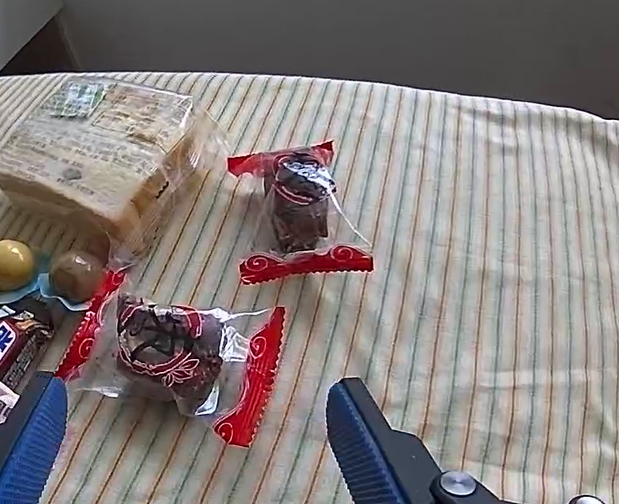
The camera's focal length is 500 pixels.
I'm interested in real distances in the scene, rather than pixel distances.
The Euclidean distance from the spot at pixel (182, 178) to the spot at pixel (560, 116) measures 24 cm.
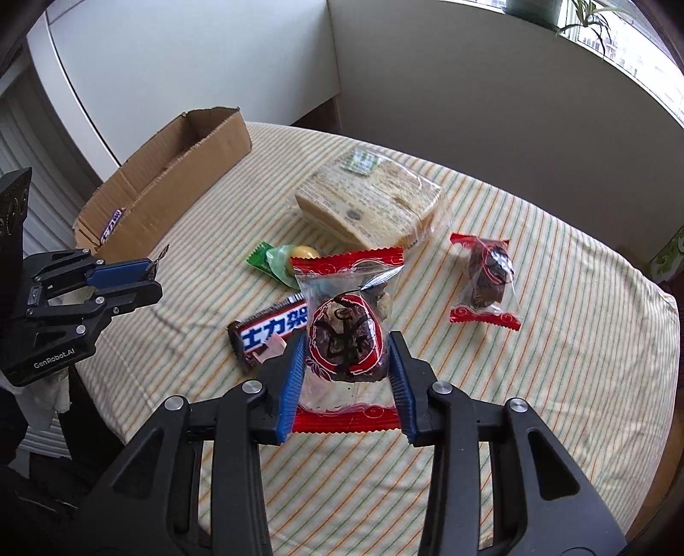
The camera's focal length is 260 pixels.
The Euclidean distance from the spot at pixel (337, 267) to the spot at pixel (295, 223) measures 13 cm.
